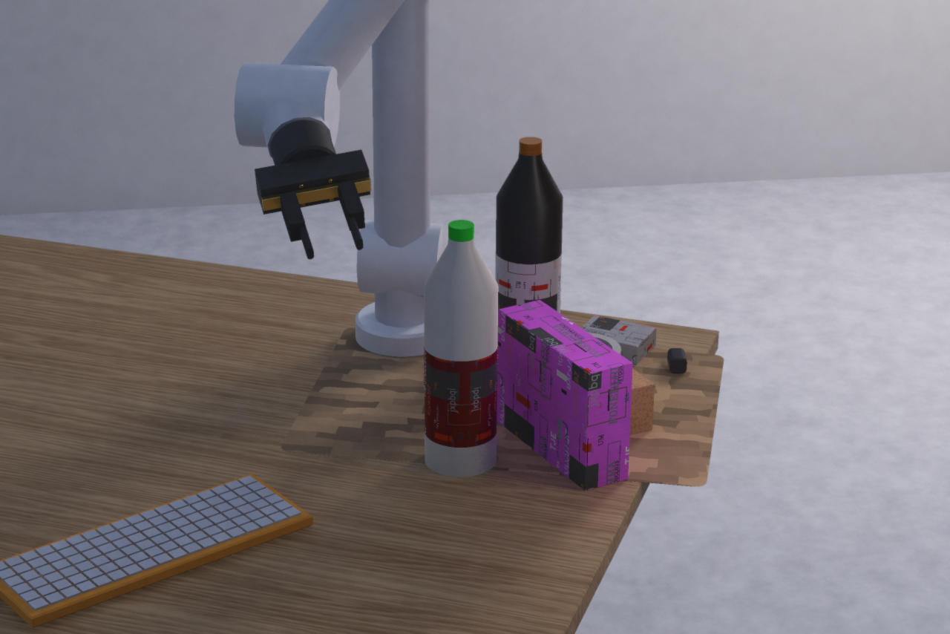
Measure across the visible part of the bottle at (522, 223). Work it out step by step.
Actual size ≈ 8.6 cm
Edge pixels: (496, 223), (562, 225)
Size in the image = √((562 − 496)² + (225 − 223)²) = 66 px
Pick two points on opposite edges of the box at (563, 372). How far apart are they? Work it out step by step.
Actual size ≈ 18.9 cm
Edge pixels: (562, 472), (565, 318)
Size in the image = √((565 − 562)² + (472 − 318)²) = 154 px
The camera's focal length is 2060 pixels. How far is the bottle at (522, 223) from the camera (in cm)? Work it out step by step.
Distance = focal length × actual size / size in the image = 2060 × 8.6 / 66 = 268.4 cm
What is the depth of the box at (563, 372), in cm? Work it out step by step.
Distance = focal length × actual size / size in the image = 2060 × 18.9 / 154 = 252.8 cm
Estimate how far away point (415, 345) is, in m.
2.793
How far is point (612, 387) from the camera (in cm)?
242.8
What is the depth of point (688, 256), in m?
4.919
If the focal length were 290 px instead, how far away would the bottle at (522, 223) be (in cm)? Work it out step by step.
Distance = focal length × actual size / size in the image = 290 × 8.6 / 66 = 37.8 cm
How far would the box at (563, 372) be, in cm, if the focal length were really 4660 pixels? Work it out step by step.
Distance = focal length × actual size / size in the image = 4660 × 18.9 / 154 = 571.9 cm
